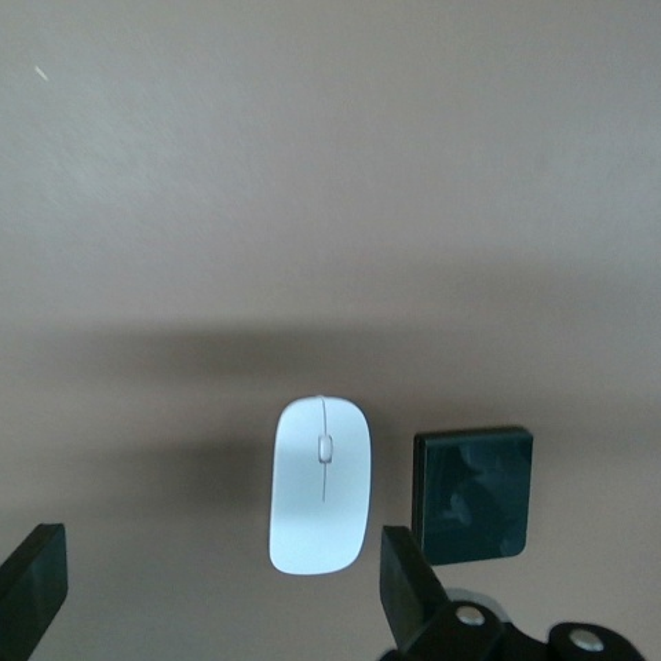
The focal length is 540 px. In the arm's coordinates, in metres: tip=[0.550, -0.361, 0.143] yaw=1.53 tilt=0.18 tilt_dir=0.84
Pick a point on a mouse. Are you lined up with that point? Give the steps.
Mouse: at (322, 437)
Where the gripper would land: (204, 392)
Offset right in the picture ≈ 0.067 m
Offset up in the picture ≈ -0.026 m
Picture right, in the arm's axes = (cos(yaw), sin(yaw)) = (cos(1.53), sin(1.53)) = (0.041, 0.999)
Picture up, in the arm's axes = (-sin(yaw), cos(yaw)) = (-0.999, 0.041)
Move = offset right · picture right + offset up · picture up = 0.067 · (0.041, 0.999) + (-0.026) · (-0.999, 0.041) = (0.029, 0.066) m
New position = tip + move = (0.550, -0.361) + (0.029, 0.066) = (0.579, -0.295) m
Distance to move = √(0.029² + 0.066²) = 0.072 m
Lined up (within 0.02 m)? 0.072 ≥ 0.02, so no
